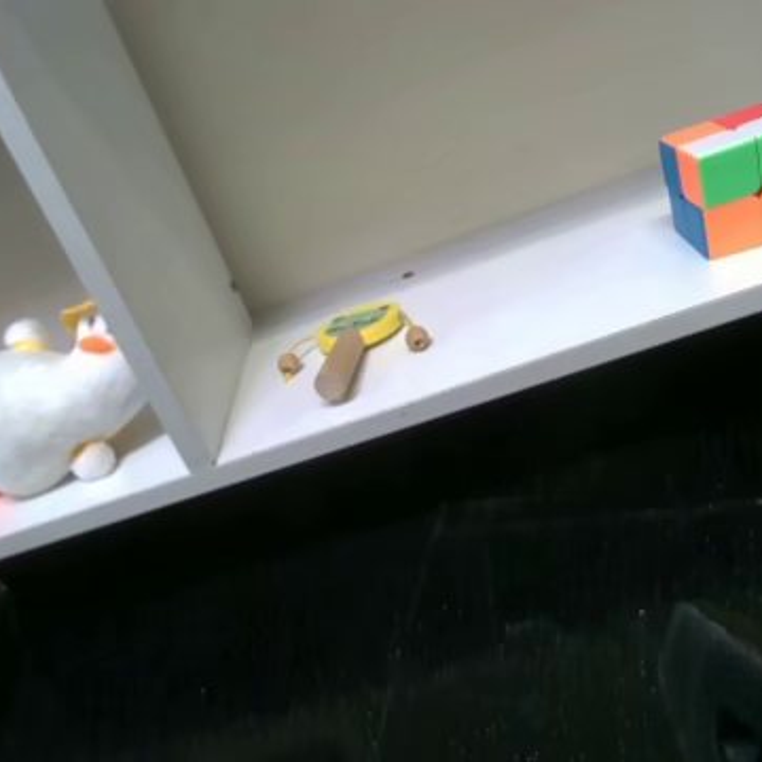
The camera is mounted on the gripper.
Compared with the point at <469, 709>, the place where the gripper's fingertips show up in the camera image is higher.
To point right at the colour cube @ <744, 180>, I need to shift 0.17 metres to the right and 0.01 metres up.
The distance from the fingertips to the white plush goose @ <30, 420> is 0.29 metres.
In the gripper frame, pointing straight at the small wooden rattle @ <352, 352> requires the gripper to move down.
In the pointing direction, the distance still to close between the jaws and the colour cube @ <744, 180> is 0.24 metres.
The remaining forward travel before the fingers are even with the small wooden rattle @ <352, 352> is 0.25 metres.
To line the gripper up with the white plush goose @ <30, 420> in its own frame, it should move 0.16 metres to the left and 0.10 metres down.
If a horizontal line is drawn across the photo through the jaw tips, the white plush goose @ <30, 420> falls above it.
